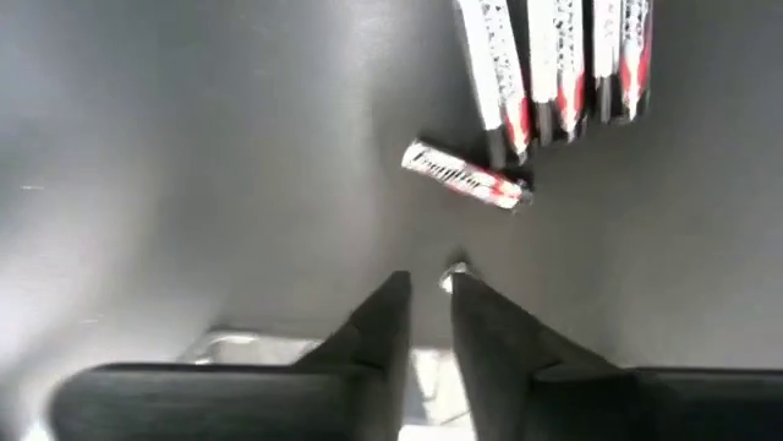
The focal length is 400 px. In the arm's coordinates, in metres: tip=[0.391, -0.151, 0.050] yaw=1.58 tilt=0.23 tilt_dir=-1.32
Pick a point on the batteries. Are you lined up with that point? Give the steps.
Batteries: pixel (557, 61)
Where the gripper would land: (447, 229)
Gap right in the picture ≈ 0.029 m
Gap up in the picture ≈ 0.059 m
Picture right, in the arm's axes = (cos(yaw), sin(yaw)) = (cos(1.58), sin(1.58)) = (-0.009, 1.000)
Picture up, in the arm's axes = (-sin(yaw), cos(yaw)) = (-1.000, -0.009)
Move = gap right × picture right + gap up × picture up = 0.029 × (-0.009, 1.000) + 0.059 × (-1.000, -0.009) = (-0.059, 0.028) m
Goal = tip + move = (0.391, -0.151) + (-0.059, 0.028) = (0.332, -0.123) m
Length of the move = √((-0.059)² + 0.028²) = 0.065 m
Lined up (within 0.02 m)? 0.065 ≥ 0.02, so no
